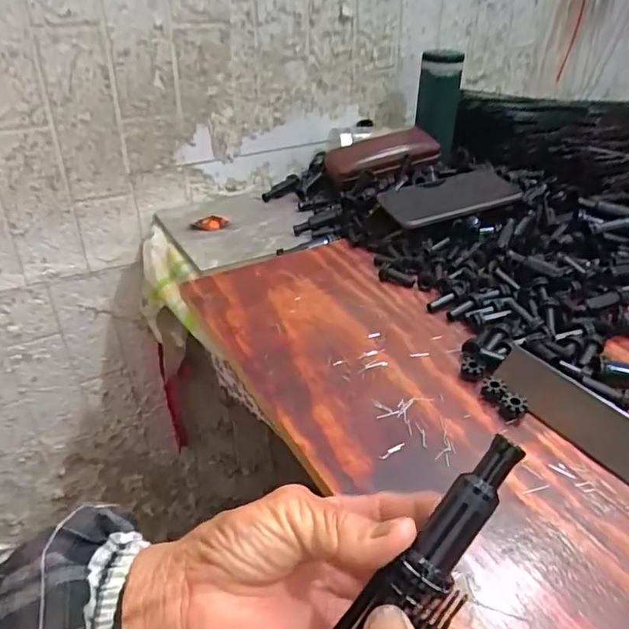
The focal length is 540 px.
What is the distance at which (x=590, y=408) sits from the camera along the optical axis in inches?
15.27

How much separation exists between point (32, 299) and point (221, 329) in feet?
1.259

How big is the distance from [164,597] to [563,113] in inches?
36.99

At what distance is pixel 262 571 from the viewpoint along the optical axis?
22.5 cm

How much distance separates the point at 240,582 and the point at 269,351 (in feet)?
0.873

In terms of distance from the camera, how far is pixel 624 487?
356 millimetres

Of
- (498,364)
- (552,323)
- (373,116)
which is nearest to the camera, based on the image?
(498,364)

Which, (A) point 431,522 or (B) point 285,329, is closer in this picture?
(A) point 431,522

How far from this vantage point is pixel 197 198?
80.3 cm

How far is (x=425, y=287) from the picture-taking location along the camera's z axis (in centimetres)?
56.5

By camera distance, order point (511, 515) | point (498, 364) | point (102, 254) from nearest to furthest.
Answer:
point (511, 515)
point (498, 364)
point (102, 254)

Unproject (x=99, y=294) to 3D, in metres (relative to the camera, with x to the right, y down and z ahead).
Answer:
(-0.317, -0.030, 0.799)

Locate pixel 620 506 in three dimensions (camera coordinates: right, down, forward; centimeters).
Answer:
(19.7, 12.4, 34.4)

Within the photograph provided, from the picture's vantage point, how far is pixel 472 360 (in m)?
0.452

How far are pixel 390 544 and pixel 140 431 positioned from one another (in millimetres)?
843

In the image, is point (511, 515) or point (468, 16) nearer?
point (511, 515)

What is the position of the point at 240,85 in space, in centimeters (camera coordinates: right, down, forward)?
(-10.4, -32.1, 75.7)

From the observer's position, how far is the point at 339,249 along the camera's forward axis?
0.655 meters

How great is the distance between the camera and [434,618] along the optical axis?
0.204 meters

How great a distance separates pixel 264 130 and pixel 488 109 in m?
0.362

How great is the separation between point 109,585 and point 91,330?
645mm

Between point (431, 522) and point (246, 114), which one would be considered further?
point (246, 114)

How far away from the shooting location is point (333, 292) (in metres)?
0.573
